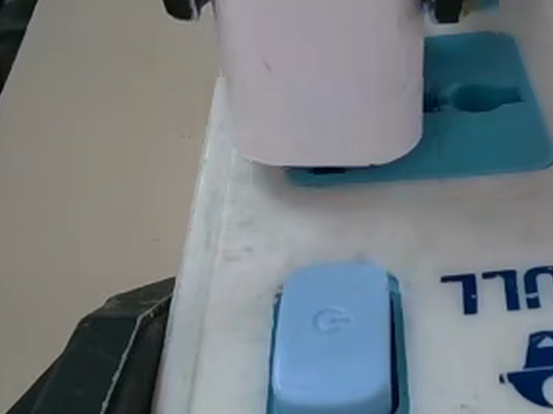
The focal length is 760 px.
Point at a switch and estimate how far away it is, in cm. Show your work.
Pixel: (332, 341)
Edges: (274, 347), (392, 347)
Size in the image = 392 - 274 = 118 px
Real size ≈ 1.1 cm
Distance from the camera = focal length * real size / size in the image = 760 * 1.1 / 118 = 7.1 cm
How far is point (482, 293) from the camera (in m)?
0.077
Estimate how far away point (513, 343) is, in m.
0.072
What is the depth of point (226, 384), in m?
0.071
